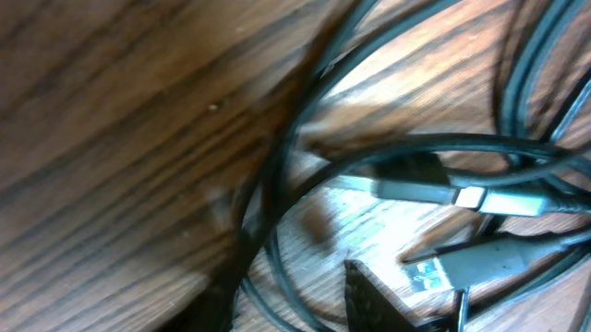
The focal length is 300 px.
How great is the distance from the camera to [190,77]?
67mm

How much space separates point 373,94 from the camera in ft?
0.26

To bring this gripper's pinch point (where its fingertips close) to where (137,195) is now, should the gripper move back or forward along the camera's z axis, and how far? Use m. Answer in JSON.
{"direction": "back", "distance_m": 0.018}

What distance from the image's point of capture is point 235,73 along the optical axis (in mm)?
69

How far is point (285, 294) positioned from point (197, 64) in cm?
8.1

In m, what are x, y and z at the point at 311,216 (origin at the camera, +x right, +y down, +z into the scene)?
(0.005, 0.015, 0.094)

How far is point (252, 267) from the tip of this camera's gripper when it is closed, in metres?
0.01

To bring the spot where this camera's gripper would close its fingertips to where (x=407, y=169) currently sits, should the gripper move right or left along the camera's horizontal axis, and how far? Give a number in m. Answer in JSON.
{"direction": "right", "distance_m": 0.032}

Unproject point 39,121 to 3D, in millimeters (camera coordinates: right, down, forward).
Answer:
(-56, -10, 64)

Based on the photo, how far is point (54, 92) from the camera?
0.06m

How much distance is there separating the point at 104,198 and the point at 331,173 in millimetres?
60

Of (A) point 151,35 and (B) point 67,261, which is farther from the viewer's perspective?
(B) point 67,261

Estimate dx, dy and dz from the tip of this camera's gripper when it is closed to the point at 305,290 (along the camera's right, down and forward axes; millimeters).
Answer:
(4, 12, 14)

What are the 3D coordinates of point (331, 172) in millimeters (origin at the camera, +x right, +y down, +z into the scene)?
(10, 2, 85)

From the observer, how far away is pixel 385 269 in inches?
4.49

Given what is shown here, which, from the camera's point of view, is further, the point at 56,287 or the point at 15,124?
the point at 56,287

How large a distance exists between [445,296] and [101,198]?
0.14m

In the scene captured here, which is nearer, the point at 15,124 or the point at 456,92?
the point at 15,124

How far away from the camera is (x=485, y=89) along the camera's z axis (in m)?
0.09

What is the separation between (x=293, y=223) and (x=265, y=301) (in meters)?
0.04

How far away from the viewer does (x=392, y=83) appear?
78 mm

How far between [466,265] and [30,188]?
133mm

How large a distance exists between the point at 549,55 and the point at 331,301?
0.11m

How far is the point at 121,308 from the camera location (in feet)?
0.31

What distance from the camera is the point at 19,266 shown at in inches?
3.12
